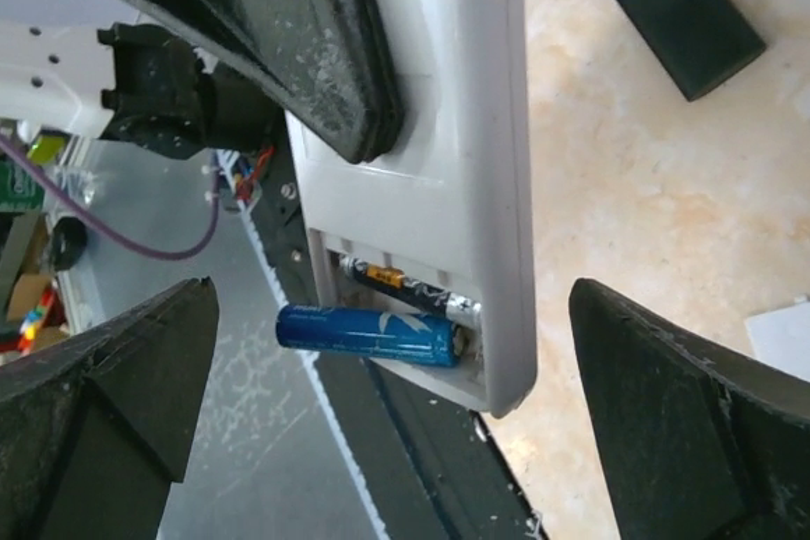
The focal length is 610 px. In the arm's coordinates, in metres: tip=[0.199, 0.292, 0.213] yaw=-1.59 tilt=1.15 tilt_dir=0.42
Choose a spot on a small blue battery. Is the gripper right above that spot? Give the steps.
Small blue battery: pixel (415, 338)
Going straight down, the gripper lands at: (389, 292)
Gap right in the picture: about 0.021 m
Gap up in the picture: about -0.009 m
Picture right, in the arm's axes = (cos(yaw), sin(yaw)) = (cos(-1.59), sin(-1.59)) = (-0.019, -1.000)
Picture up, in the arm's axes = (-sin(yaw), cos(yaw)) = (1.000, -0.019)
Move = gap right * picture right + gap up * picture up = 0.021 * (-0.019, -1.000) + (-0.009) * (1.000, -0.019) = (-0.009, -0.021) m
New position = tip + move = (0.199, 0.292) + (-0.009, -0.021) = (0.190, 0.271) m
Length of the move = sqrt((-0.009)^2 + (-0.021)^2) = 0.023 m
Lined up (within 0.02 m)? 0.023 >= 0.02, so no
